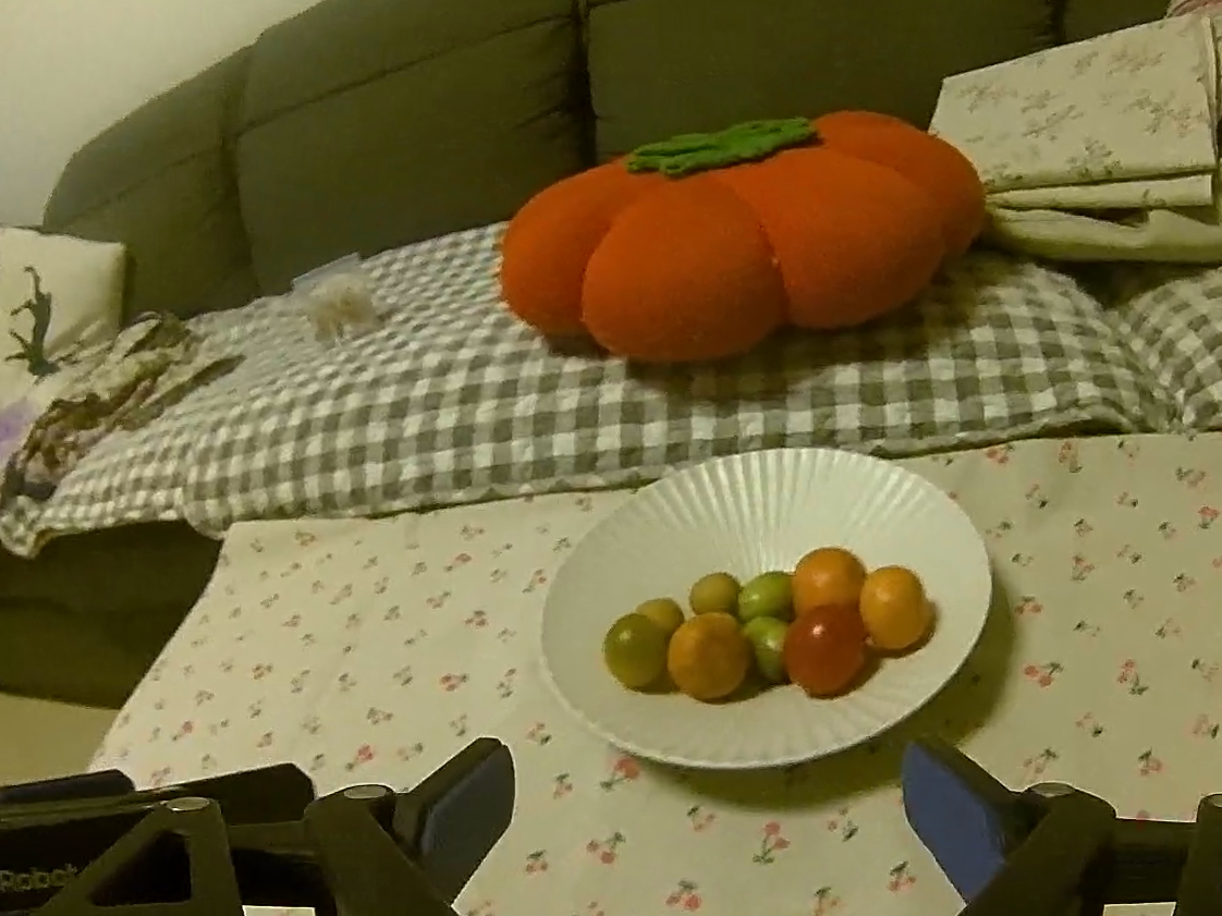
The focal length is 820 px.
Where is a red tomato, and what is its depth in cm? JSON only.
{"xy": [827, 640], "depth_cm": 34.3}
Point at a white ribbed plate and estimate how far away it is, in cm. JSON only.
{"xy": [748, 513], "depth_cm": 45.6}
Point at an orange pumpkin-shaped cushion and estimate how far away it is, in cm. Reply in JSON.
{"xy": [675, 253], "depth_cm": 48.2}
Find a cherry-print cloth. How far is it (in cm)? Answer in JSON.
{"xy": [1201, 621], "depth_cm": 35.3}
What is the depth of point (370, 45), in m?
0.925
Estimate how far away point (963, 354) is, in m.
0.508
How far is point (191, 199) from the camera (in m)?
1.023
